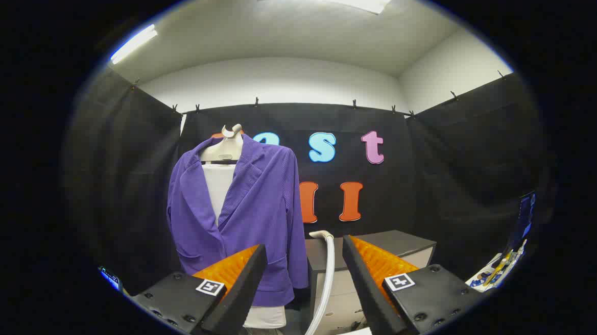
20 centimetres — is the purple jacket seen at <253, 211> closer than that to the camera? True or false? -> False
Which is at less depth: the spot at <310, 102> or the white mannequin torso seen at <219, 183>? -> It looks like the white mannequin torso seen at <219, 183> is nearer.
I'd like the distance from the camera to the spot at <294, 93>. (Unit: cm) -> Roughly 187.6 centimetres from the viewpoint.
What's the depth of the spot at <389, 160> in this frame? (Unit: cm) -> The depth is 122.0 centimetres.
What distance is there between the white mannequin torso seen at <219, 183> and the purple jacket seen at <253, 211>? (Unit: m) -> That's roughly 0.143 metres.
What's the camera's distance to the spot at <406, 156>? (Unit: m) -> The depth is 1.234 metres.
